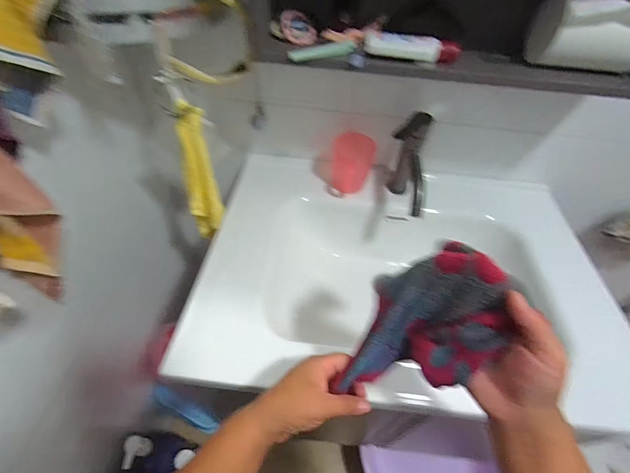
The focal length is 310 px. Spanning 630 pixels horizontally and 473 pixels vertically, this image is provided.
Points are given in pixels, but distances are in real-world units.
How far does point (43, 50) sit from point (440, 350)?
53.7 cm

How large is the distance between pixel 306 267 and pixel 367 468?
686 mm

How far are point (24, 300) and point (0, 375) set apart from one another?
0.107 meters

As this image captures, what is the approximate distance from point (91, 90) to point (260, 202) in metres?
0.335

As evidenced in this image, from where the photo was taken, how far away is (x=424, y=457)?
109.4 cm

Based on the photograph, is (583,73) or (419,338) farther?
(583,73)

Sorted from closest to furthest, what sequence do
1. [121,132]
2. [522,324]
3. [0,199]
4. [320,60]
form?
1. [522,324]
2. [0,199]
3. [320,60]
4. [121,132]

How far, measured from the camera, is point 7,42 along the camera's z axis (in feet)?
1.060

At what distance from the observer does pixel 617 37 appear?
42.6cm

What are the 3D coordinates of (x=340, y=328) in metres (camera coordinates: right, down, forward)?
(0.051, 0.182, 0.621)

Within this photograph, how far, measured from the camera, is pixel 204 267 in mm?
533

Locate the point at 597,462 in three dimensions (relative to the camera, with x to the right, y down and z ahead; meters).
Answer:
(1.066, 0.850, 1.176)

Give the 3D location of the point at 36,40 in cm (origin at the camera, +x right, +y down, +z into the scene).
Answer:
(-30.6, -21.4, 34.2)

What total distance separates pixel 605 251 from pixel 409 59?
76.4cm

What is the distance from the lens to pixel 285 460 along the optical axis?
3.399 ft

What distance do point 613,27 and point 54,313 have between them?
3.067 feet

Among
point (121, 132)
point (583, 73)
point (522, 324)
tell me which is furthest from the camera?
point (121, 132)

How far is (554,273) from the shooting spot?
25.87 inches

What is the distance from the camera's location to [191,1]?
1.415 ft

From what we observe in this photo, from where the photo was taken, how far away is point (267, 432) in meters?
0.311

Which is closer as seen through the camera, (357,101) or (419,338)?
(419,338)

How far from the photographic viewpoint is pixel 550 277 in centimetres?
66.9

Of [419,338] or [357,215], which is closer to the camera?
[419,338]
